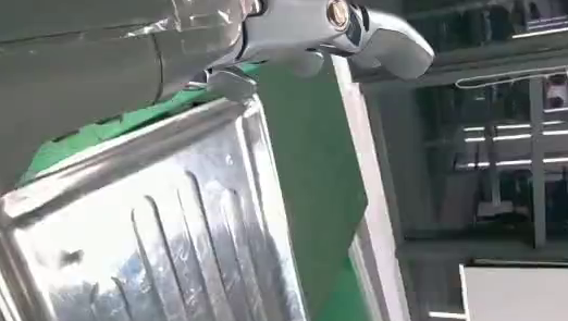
In this image, the depth of the point at x=262, y=186 is roughly 41.2 cm.
In this image, the depth of the point at x=10, y=286 is roughly 20.5 cm.
In this image, the depth of the point at x=267, y=188 is roughly 41.5 cm.
In this image, the depth of the point at x=423, y=22 is roughly 250.1 cm.
